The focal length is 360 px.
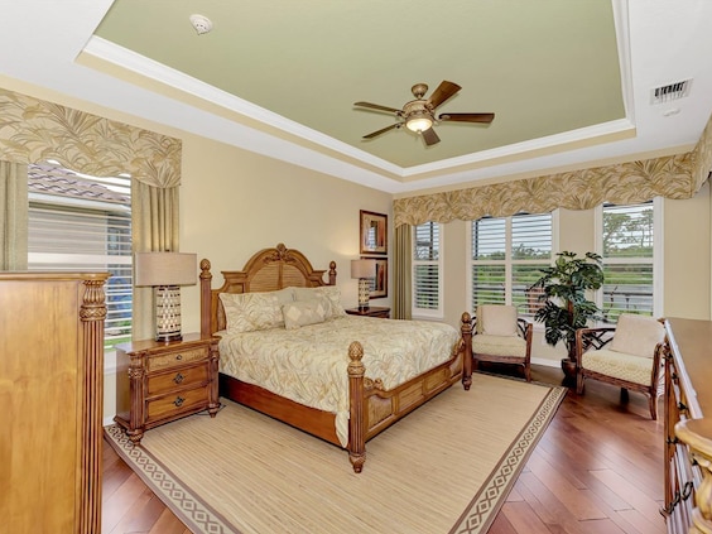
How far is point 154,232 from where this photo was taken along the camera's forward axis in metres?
3.59

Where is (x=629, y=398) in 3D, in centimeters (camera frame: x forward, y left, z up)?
(376, -300, -144)

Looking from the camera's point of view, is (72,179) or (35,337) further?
(72,179)

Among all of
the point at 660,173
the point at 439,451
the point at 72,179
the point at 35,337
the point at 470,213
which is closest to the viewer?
the point at 35,337

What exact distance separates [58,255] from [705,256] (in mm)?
6685

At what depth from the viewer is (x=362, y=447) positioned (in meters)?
2.54

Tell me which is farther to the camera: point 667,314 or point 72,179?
point 667,314

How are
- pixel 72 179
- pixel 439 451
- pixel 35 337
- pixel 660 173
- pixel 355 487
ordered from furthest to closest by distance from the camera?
pixel 660 173
pixel 72 179
pixel 439 451
pixel 355 487
pixel 35 337

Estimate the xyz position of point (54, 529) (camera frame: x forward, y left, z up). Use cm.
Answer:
(136, 110, -96)

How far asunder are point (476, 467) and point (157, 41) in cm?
385

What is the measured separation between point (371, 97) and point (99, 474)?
3.32m

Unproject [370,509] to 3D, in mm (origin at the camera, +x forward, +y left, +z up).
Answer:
(2116, -92, -1442)

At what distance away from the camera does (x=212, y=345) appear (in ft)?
11.4

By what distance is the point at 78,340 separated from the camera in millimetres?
1404

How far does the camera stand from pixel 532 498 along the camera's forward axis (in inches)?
85.8

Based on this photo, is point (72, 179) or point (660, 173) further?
point (660, 173)

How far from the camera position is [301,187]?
200 inches

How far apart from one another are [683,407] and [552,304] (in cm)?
372

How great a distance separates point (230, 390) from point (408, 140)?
3.60 meters

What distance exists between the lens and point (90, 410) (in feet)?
4.68

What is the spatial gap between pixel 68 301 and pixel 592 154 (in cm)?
529

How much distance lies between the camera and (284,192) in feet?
15.9

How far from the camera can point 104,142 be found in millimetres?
3275
